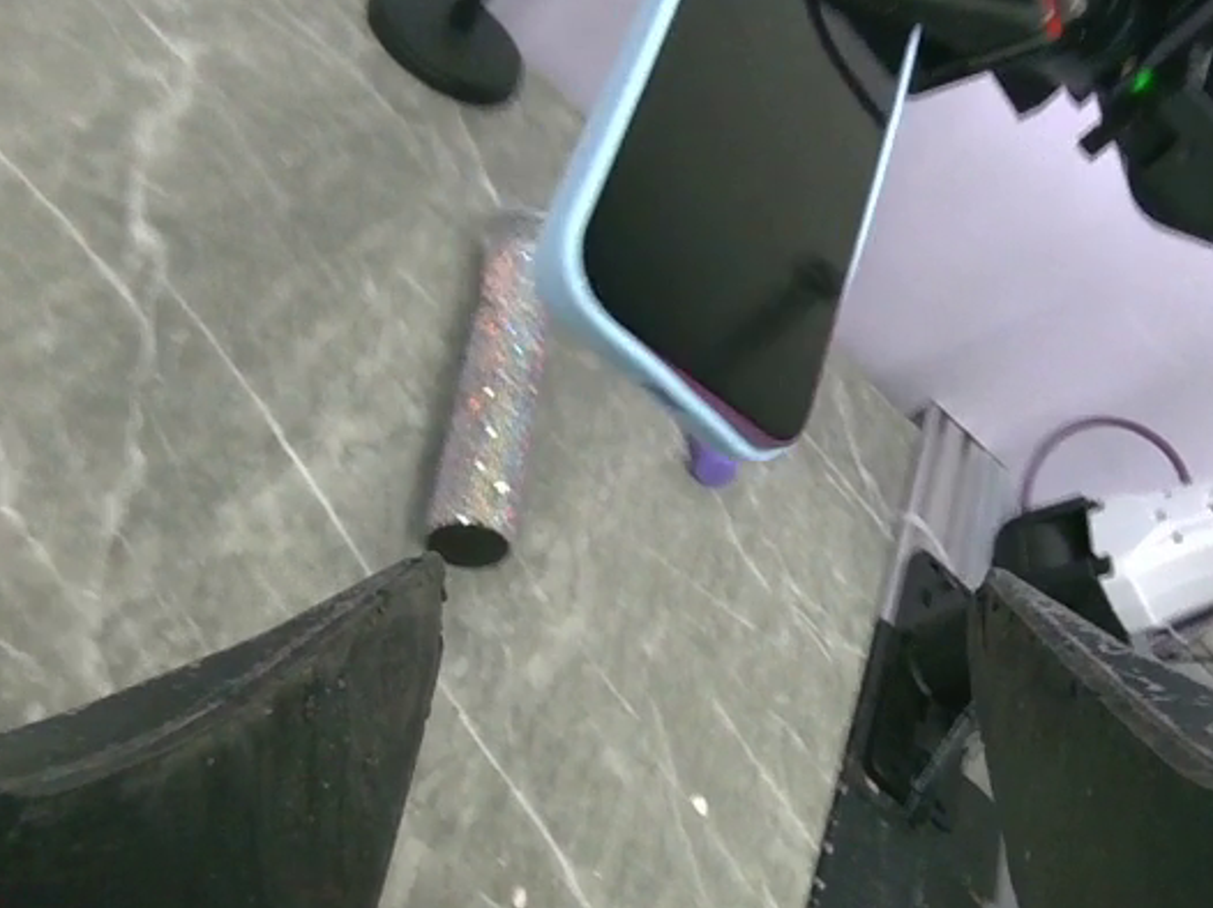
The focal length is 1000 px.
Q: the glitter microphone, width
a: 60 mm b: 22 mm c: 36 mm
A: c
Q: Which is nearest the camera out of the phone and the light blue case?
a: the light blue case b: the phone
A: a
